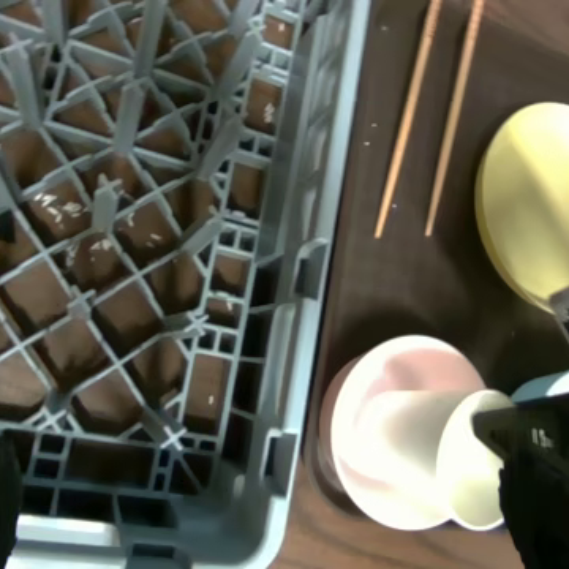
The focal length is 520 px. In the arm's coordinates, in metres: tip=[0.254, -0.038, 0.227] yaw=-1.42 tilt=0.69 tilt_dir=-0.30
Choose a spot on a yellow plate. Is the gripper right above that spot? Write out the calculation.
Yellow plate: pixel (563, 218)
Spot straight below the gripper: (129, 393)
Gap right in the image ≈ 0.359 m
Gap up in the image ≈ 0.147 m
Image right, in the arm's axes = (cos(yaw), sin(yaw)) = (cos(-1.42), sin(-1.42)) = (0.150, -0.989)
Image up, in the arm's axes = (-sin(yaw), cos(yaw)) = (0.989, 0.150)
Move = gap right * image right + gap up * image up = 0.359 * (0.150, -0.989) + 0.147 * (0.989, 0.150) = (0.199, -0.333) m
New position = tip + move = (0.254, -0.038) + (0.199, -0.333) = (0.453, -0.371) m
Distance to move = sqrt(0.199^2 + (-0.333)^2) = 0.388 m
Lined up (within 0.02 m)? 0.388 >= 0.02, so no
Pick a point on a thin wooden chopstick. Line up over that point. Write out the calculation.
Thin wooden chopstick: pixel (394, 163)
Spot straight below the gripper: (129, 393)
Gap right in the image ≈ 0.188 m
Gap up in the image ≈ 0.172 m
Image right, in the arm's axes = (cos(yaw), sin(yaw)) = (cos(-1.42), sin(-1.42)) = (0.150, -0.989)
Image up, in the arm's axes = (-sin(yaw), cos(yaw)) = (0.989, 0.150)
Move = gap right * image right + gap up * image up = 0.188 * (0.150, -0.989) + 0.172 * (0.989, 0.150) = (0.198, -0.160) m
New position = tip + move = (0.254, -0.038) + (0.198, -0.160) = (0.452, -0.198) m
Distance to move = sqrt(0.198^2 + (-0.160)^2) = 0.255 m
Lined up before the move (within 0.02 m)? 0.255 >= 0.02, so no
